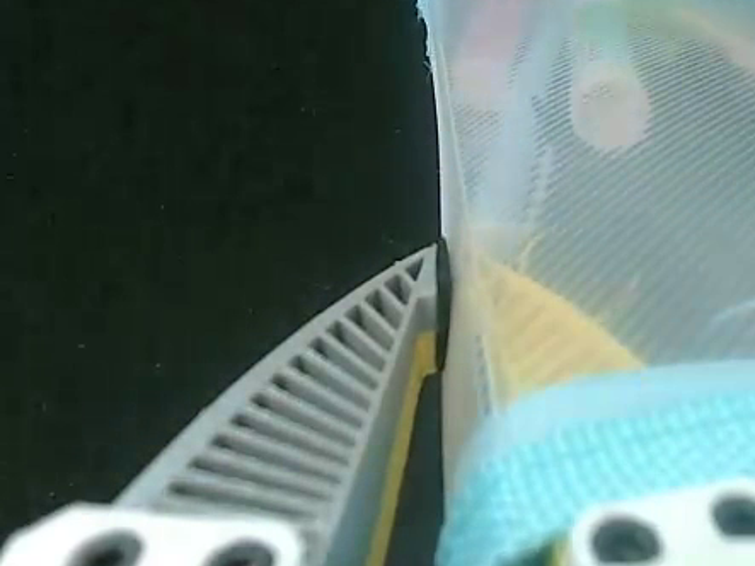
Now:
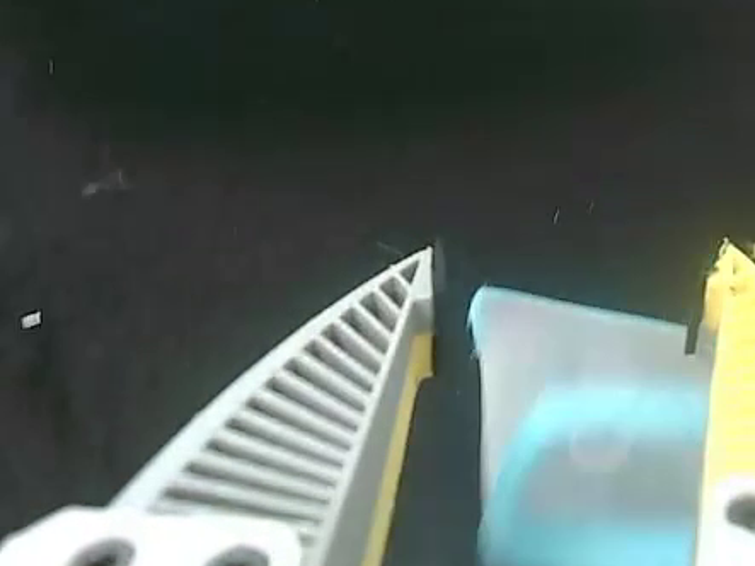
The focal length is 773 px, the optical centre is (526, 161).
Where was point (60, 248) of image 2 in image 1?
out of view
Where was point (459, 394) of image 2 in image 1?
[389, 124]
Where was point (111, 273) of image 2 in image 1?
out of view
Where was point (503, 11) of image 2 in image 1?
out of view
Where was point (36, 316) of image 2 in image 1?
out of view
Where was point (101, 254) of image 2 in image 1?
out of view
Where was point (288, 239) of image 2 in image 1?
out of view
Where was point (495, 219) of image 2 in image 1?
out of view
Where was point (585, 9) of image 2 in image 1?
out of view
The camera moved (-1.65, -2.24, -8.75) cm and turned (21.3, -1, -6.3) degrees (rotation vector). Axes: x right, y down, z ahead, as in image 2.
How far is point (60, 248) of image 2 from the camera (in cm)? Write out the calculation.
In image 1: out of view, so can't triangulate
Estimated depth ≈ 36.7 cm
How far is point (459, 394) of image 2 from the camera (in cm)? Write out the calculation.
In image 1: (389, 124)
Lens distortion: small
Without the rotation = (389, 124) rotated by (-21.3, 1, 6.3) degrees = (385, 404)
Shift in x = 385 - 459 = -74 px
Pixels from centre = 385 - 526 = -141 px
Depth = (focal length × move right - pixels from centre × move ahead) / shift = (773 × (-1.65) - (-141) × (-8.75)) / (-74) = (-1275.45 - 1233.75) / (-74) = -2509.2 / (-74) = 33.9 cm
